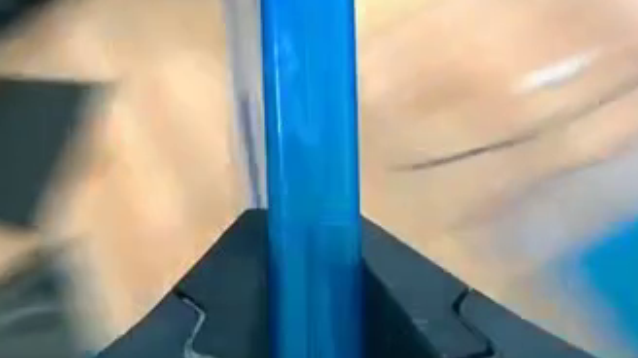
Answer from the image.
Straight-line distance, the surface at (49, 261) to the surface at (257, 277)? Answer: about 0.377 m
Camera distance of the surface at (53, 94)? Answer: about 0.477 m
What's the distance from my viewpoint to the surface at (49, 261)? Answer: about 0.412 m
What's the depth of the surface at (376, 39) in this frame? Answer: about 0.430 m
